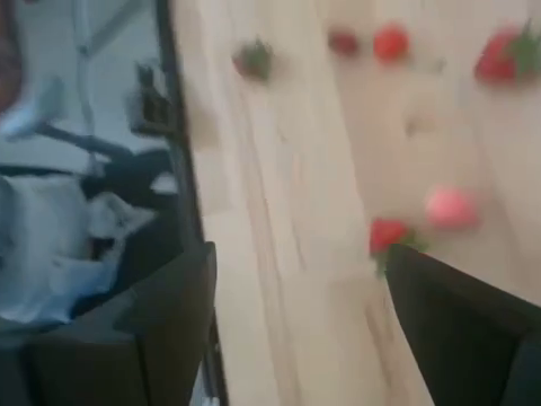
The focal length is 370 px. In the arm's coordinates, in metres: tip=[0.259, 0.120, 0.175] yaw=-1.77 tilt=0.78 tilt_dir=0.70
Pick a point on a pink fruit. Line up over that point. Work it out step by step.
Pink fruit: at (452, 214)
Spot straight below the gripper: (450, 249)
Error right in the picture ≈ 0.009 m
Error up in the picture ≈ 0.022 m
Picture right, in the arm's axes = (cos(yaw), sin(yaw)) = (cos(-1.77), sin(-1.77)) = (-0.198, -0.980)
Picture up, in the arm's axes = (-sin(yaw), cos(yaw)) = (0.980, -0.198)
Move = error right × picture right + error up × picture up = 0.009 × (-0.198, -0.980) + 0.022 × (0.980, -0.198) = (0.020, -0.013) m
Goal = tip + move = (0.259, 0.120) + (0.020, -0.013) = (0.279, 0.107) m
Distance to move = √(0.020² + (-0.013)²) = 0.024 m
Already lined up (within 0.02 m)? 0.024 ≥ 0.02, so no
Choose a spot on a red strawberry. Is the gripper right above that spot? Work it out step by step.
Red strawberry: at (343, 38)
Spot straight below the gripper: (450, 249)
Error right in the picture ≈ -0.066 m
Error up in the picture ≈ 0.166 m
Picture right, in the arm's axes = (cos(yaw), sin(yaw)) = (cos(-1.77), sin(-1.77)) = (-0.198, -0.980)
Picture up, in the arm's axes = (-sin(yaw), cos(yaw)) = (0.980, -0.198)
Move = error right × picture right + error up × picture up = -0.066 × (-0.198, -0.980) + 0.166 × (0.980, -0.198) = (0.176, 0.032) m
Goal = tip + move = (0.259, 0.120) + (0.176, 0.032) = (0.435, 0.152) m
Distance to move = √(0.176² + 0.032²) = 0.179 m
Lined up (within 0.02 m)? 0.179 ≥ 0.02, so no
